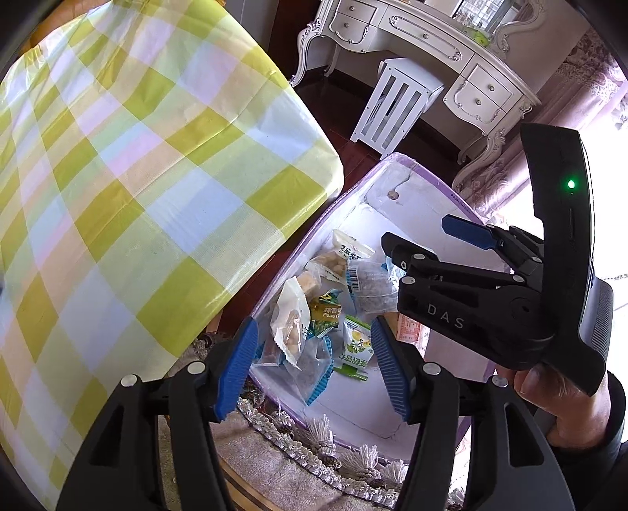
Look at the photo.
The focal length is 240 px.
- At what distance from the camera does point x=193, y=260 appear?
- Its depth is about 15 cm.
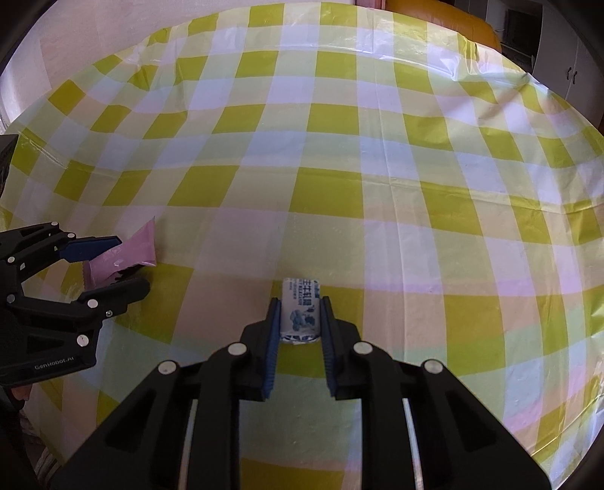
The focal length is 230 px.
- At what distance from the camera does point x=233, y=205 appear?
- Its depth is about 18 cm.
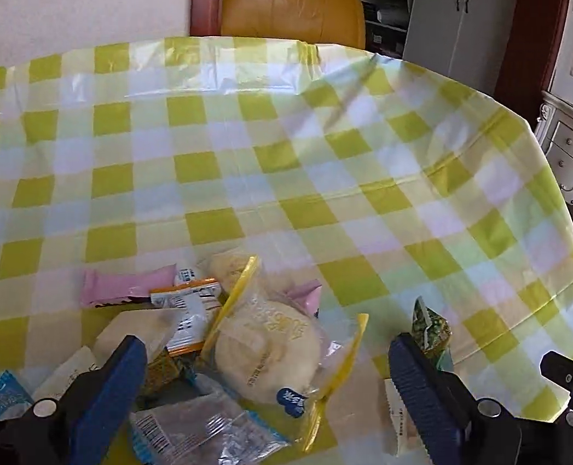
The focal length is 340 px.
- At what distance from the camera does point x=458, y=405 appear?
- Its depth is about 7 cm.
